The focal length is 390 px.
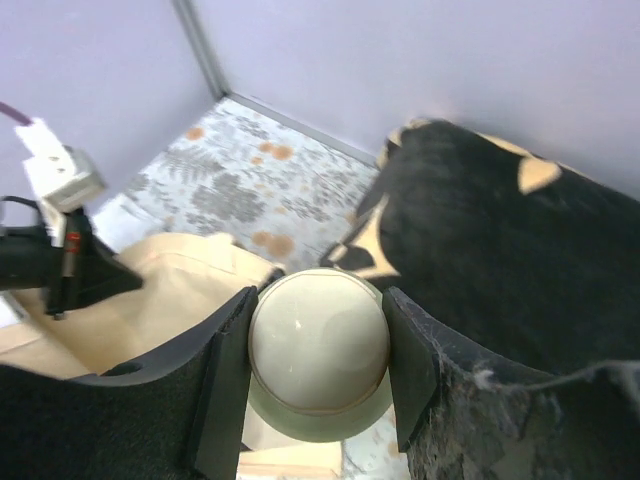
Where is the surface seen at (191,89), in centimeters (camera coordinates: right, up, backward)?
(-30.0, 35.3, -88.4)

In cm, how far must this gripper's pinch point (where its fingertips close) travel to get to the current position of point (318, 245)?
53.2

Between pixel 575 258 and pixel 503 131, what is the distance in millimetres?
261

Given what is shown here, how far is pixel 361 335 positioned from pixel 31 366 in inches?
15.38

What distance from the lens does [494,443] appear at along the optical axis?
5.6 centimetres

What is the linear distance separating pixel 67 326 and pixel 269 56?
0.578m

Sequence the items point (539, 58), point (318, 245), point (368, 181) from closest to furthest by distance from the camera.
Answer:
point (539, 58) < point (318, 245) < point (368, 181)

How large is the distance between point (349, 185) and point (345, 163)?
56 millimetres

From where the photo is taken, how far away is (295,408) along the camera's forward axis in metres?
0.113

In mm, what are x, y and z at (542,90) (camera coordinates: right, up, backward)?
(265, 187, -470)

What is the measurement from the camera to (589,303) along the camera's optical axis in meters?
0.331

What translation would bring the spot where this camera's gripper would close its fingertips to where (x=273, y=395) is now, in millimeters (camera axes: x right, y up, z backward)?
(-14, -26, 35)

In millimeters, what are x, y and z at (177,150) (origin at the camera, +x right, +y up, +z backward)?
(-314, 202, -837)

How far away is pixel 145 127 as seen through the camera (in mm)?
837

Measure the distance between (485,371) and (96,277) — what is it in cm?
40.7

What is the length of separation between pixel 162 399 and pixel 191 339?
3.2 centimetres

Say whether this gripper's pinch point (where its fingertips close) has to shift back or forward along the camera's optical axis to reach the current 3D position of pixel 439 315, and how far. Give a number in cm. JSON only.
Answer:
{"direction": "forward", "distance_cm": 22.6}

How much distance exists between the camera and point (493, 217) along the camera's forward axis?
1.263ft

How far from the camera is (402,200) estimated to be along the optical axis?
433 mm

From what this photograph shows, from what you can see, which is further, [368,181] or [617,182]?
[368,181]

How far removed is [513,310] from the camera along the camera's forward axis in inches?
13.72

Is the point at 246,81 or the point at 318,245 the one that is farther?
the point at 246,81

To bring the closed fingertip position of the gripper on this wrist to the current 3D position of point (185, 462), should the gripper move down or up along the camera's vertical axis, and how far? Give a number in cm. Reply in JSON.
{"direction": "down", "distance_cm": 2.2}

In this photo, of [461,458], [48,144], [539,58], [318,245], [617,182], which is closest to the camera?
[461,458]

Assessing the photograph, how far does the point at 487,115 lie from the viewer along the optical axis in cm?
54.2

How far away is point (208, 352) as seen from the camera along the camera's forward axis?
0.283ft

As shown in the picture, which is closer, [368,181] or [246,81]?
[368,181]
